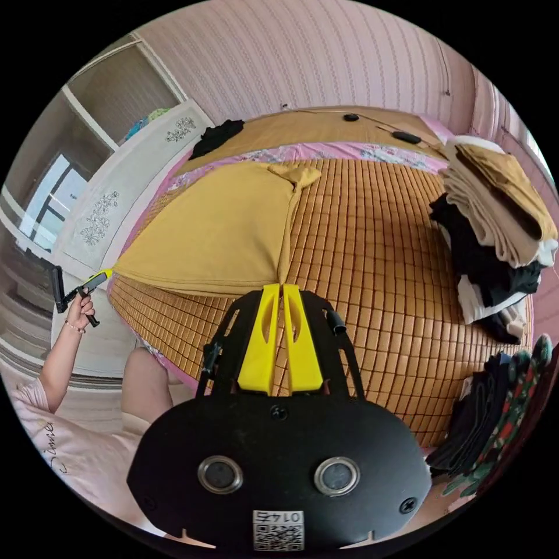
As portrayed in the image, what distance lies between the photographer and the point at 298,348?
72 mm

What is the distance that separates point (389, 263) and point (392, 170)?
1.073 ft

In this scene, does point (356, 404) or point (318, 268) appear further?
point (318, 268)

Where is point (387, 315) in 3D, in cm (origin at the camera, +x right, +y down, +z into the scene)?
(18.1, 5.1, 23.9)

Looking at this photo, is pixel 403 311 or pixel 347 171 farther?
pixel 347 171

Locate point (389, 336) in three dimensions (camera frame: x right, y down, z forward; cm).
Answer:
(18.1, 8.5, 22.7)

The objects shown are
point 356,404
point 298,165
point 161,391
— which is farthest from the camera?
point 298,165

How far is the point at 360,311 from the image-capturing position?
0.843 ft

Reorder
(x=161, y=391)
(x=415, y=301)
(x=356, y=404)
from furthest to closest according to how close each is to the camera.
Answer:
(x=161, y=391)
(x=415, y=301)
(x=356, y=404)

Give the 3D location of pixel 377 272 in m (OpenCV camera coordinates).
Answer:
(0.179, -0.024, 0.272)

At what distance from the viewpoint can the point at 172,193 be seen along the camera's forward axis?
715mm

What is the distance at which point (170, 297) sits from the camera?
405mm

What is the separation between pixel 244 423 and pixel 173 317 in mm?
440

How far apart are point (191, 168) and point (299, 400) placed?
1202mm

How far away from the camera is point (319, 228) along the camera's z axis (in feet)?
1.118

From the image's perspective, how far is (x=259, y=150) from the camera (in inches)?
23.06

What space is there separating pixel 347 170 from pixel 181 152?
4.206 feet

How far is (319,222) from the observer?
347 millimetres

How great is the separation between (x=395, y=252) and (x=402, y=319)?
0.436 ft

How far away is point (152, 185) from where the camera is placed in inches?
31.37

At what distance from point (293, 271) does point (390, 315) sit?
199 mm

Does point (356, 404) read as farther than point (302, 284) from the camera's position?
No

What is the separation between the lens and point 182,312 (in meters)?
0.373
